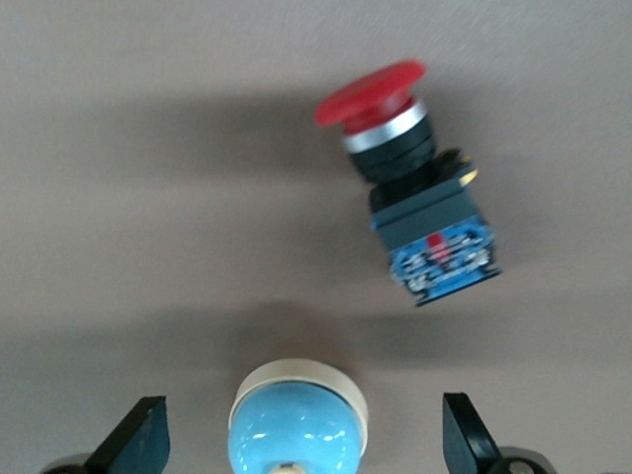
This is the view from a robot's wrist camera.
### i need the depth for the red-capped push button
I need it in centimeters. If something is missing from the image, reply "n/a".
15.2 cm

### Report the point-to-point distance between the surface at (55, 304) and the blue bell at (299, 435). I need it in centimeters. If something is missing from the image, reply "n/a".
12.5 cm

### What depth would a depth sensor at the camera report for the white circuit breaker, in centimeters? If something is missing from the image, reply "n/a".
n/a

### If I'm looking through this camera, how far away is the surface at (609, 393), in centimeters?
20.2 cm

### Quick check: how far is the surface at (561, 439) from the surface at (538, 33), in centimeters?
17.9 cm

